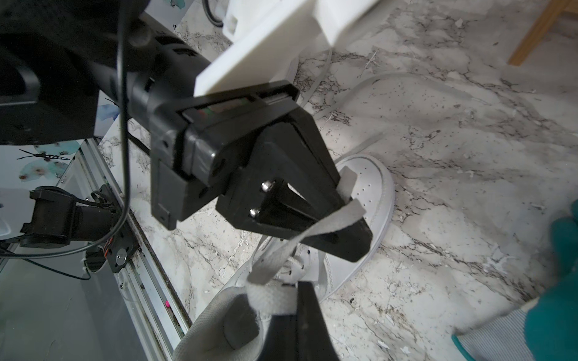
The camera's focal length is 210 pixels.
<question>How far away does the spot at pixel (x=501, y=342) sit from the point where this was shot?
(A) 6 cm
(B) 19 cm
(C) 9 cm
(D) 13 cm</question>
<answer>B</answer>
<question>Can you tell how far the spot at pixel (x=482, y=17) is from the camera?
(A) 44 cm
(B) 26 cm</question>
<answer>B</answer>
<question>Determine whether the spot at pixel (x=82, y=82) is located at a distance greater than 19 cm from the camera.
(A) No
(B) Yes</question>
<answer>A</answer>
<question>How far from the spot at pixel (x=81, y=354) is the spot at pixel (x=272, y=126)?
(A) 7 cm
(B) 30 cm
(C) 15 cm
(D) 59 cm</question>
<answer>D</answer>
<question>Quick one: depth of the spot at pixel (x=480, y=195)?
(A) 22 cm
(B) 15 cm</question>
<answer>A</answer>
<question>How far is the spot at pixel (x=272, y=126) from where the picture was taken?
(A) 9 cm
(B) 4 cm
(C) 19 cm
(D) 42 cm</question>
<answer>A</answer>
